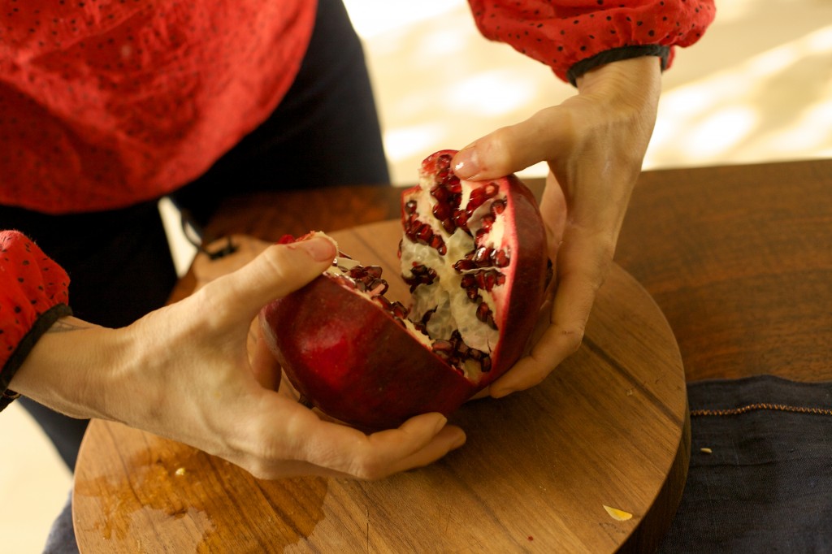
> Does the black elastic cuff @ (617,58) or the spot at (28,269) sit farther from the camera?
The black elastic cuff @ (617,58).
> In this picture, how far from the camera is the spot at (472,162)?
49.4 centimeters.
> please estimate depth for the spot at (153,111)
59.8 centimeters.
